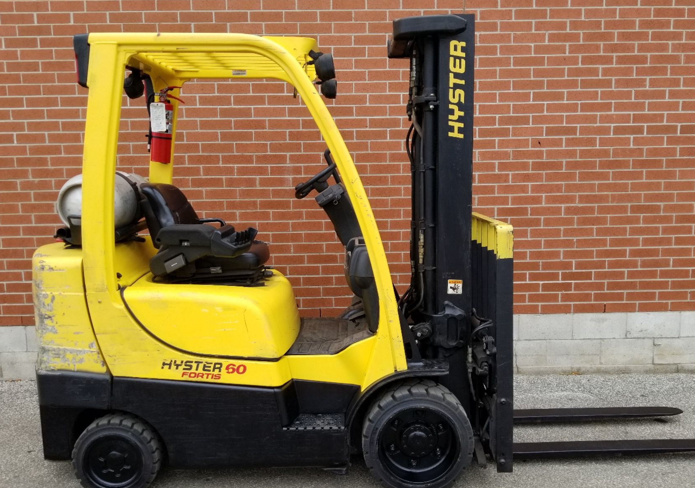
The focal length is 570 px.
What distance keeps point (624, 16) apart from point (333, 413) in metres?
4.23

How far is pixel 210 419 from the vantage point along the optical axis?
3221 millimetres

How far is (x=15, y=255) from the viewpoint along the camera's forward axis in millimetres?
5248

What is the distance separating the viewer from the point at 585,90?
5.05 m

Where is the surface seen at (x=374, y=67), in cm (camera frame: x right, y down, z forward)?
(24, -155, 503)

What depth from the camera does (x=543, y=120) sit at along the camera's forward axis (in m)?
5.08

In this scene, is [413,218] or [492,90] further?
[492,90]

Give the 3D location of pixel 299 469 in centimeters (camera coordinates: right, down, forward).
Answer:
(-31, 146, 367)

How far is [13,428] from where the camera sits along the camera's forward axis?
14.2ft

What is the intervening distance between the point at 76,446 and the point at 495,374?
7.93ft

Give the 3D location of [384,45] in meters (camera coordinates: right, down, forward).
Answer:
(0.33, -1.74, 5.02)

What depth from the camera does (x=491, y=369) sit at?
332 cm

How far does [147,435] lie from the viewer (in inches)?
128

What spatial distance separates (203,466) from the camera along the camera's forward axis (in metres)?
3.29

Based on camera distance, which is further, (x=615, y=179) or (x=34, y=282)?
(x=615, y=179)

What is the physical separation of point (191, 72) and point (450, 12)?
93.0 inches

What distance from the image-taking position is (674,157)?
201 inches

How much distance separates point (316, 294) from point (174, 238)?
220 cm

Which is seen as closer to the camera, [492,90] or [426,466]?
[426,466]

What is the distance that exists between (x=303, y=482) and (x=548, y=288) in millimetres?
2969

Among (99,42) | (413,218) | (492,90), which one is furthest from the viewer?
(492,90)

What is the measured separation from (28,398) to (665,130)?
6.08 m

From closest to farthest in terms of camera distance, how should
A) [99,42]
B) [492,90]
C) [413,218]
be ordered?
[99,42] → [413,218] → [492,90]
